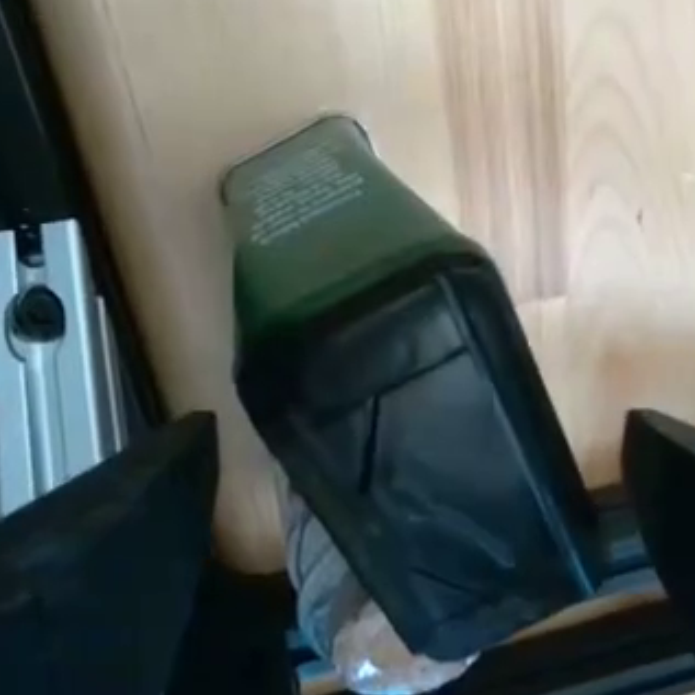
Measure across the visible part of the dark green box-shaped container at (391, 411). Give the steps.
Actual span ≈ 3.1 cm
Edge pixels: (268, 447), (526, 344)
Span in pixels = √((526 − 268)² + (447 − 344)²) = 278 px
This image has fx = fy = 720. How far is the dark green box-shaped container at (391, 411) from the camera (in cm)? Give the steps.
Distance = focal length × actual span ÷ span in pixels = 720 × 3.1 ÷ 278 = 8.0 cm
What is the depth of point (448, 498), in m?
0.084
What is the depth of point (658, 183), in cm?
16.2
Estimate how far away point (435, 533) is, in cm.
8.6
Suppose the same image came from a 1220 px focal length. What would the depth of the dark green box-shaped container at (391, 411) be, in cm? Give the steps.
Distance = focal length × actual span ÷ span in pixels = 1220 × 3.1 ÷ 278 = 13.6 cm
